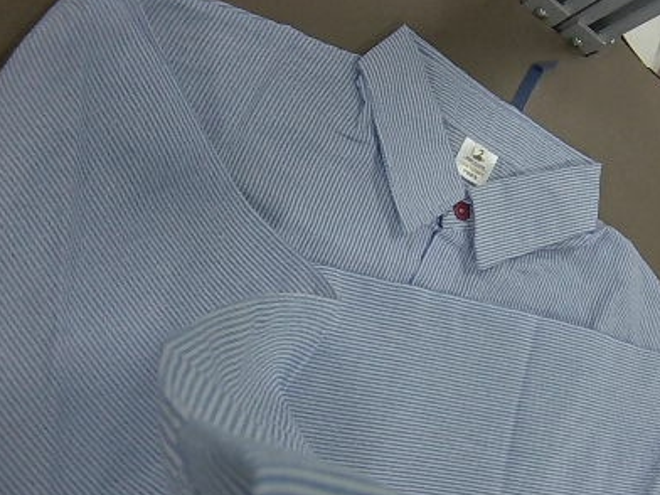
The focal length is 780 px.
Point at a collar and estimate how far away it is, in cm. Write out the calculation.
Location: (537, 201)
Opposite edges: (366, 100), (562, 240)
Size in pixels = sqrt((562 - 366)**2 + (240 - 100)**2) = 241 px
Real size ~ 15.8 cm
Depth = focal length * real size / size in pixels = 780 * 15.8 / 241 = 51.1 cm
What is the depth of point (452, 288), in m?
0.489
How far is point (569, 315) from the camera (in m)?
0.532
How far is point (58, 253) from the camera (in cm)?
38.8
